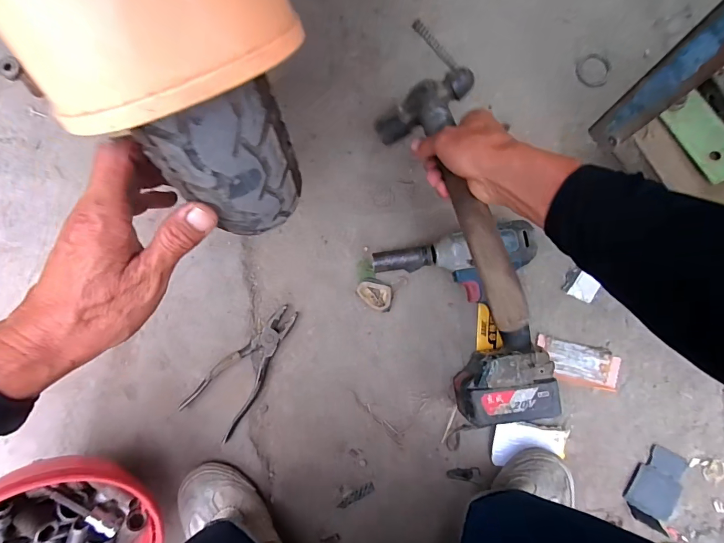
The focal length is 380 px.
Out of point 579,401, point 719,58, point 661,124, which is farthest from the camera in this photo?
point 579,401

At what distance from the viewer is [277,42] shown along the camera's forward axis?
17.6 centimetres

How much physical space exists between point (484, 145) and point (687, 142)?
279 mm

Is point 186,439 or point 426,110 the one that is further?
point 186,439

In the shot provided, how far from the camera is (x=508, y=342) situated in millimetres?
474

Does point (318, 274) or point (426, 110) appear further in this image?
point (318, 274)

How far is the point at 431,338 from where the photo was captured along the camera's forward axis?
1.698 ft

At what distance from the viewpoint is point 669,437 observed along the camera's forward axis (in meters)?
0.50

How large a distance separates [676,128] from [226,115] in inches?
19.42

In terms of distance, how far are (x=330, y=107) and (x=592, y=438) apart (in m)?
0.58

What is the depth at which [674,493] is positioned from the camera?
0.49 meters

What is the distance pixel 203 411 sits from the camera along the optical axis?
0.52m

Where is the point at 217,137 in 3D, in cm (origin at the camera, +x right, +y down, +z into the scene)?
(-8.0, -7.4, 20.7)

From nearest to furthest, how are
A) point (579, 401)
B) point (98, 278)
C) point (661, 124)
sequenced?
point (98, 278) < point (661, 124) < point (579, 401)

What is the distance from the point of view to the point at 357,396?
20.19 inches

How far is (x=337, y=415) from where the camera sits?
1.692 feet

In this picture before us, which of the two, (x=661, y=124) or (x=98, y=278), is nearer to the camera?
(x=98, y=278)

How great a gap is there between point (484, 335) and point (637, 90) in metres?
0.32

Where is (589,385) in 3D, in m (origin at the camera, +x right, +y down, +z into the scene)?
(0.303, 0.151, 0.500)

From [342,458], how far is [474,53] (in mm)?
600

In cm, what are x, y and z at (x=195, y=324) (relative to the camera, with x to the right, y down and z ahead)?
(-23.0, 7.4, 52.0)

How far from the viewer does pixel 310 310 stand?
528mm

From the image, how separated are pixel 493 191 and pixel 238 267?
358mm
